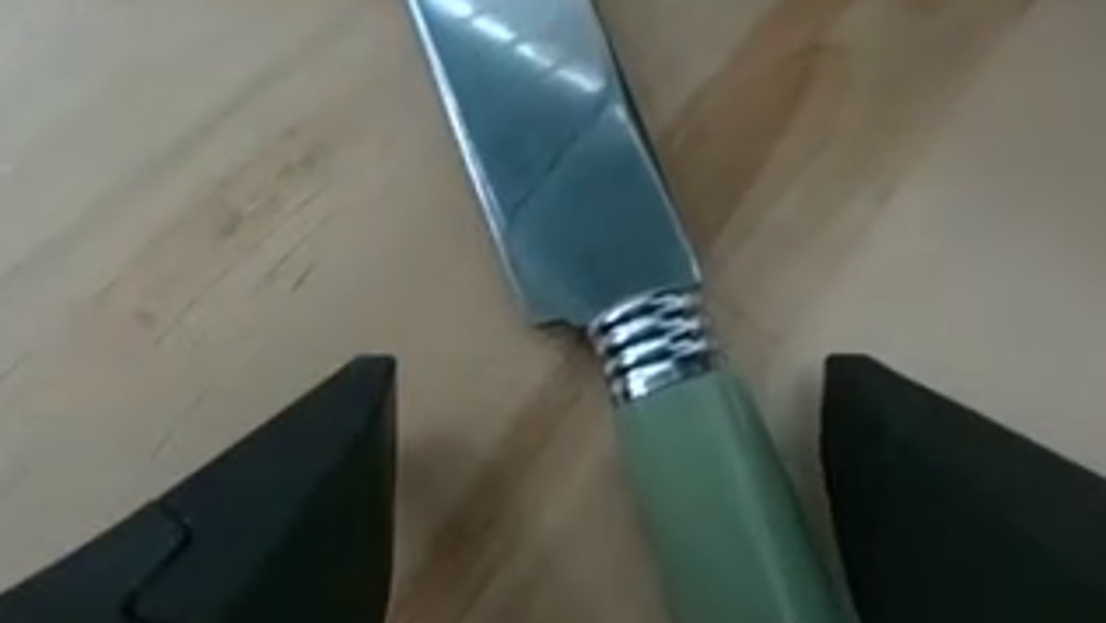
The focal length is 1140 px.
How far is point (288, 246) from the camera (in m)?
0.12
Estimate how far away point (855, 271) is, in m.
0.12
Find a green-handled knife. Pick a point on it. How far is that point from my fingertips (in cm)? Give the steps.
Where the fingertips would meet: at (615, 404), depth ≈ 11.0 cm
Green-handled knife: at (575, 197), depth ≈ 11.6 cm
Forward = object depth - fingertip depth = 11.6 - 11.0 = 0.6 cm
Right of the fingertips ≈ -0.3 cm
Down from the fingertips ≈ -2.0 cm
Total distance = √(forward² + right² + down²) = √(0.6² + (-0.3)² + (-2.0)²) = 2.1 cm
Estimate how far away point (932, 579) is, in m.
0.08
